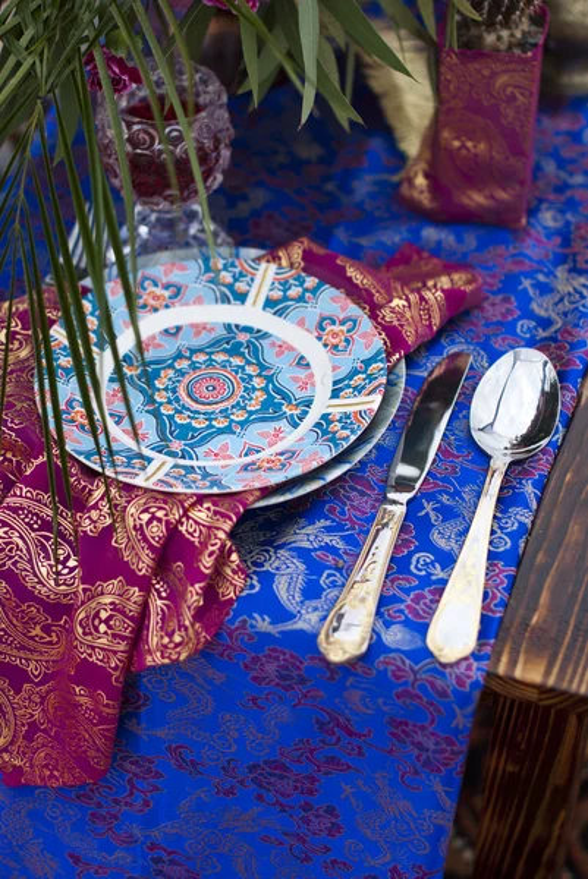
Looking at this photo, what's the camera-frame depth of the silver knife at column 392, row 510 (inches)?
30.1 inches
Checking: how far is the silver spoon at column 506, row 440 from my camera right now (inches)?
31.4 inches
